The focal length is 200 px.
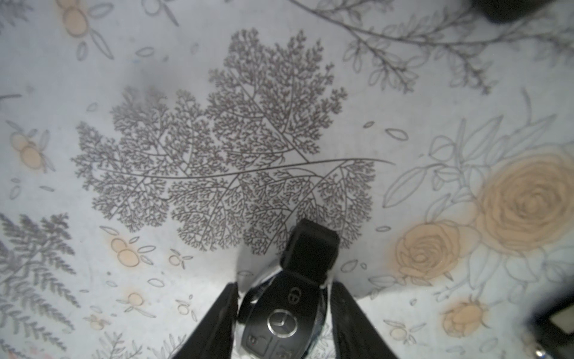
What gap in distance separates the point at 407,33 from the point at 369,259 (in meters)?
0.083

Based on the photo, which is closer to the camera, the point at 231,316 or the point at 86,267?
the point at 231,316

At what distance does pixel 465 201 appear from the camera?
0.081 metres

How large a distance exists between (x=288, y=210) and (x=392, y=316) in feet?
0.234

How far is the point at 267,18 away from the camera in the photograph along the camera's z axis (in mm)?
71

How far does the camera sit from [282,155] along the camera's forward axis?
8.2cm

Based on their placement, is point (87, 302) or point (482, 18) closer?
point (482, 18)

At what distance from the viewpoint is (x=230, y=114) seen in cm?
8.0

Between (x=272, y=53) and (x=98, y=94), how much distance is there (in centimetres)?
7.3

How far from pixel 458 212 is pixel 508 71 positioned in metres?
0.049

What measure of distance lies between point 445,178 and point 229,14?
0.326 ft

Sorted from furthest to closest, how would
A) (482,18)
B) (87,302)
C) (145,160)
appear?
(87,302) > (145,160) > (482,18)

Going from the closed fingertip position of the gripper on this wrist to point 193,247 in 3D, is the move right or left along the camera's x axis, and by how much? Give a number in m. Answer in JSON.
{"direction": "left", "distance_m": 0.044}

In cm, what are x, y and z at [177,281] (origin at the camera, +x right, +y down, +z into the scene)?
(-5.5, 4.8, 10.3)

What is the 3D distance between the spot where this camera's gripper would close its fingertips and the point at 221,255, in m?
0.035

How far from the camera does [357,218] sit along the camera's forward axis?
0.086 m

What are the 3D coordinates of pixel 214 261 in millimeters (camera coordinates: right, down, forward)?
(-34, 37, 98)

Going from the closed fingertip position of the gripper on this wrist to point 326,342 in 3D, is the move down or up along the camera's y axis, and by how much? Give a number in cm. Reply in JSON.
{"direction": "down", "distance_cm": 2.8}

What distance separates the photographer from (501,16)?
0.200ft

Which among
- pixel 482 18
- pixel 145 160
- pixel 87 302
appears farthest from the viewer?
pixel 87 302

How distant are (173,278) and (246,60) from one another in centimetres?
10.2

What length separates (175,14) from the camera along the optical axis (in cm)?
7.2

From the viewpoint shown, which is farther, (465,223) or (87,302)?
(87,302)

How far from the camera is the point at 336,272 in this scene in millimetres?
94

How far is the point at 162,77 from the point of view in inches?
3.08

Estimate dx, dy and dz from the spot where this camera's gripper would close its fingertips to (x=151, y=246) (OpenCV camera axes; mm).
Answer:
(-66, -20, 3)

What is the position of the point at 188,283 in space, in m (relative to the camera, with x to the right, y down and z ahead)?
(-0.049, 0.049, 0.103)
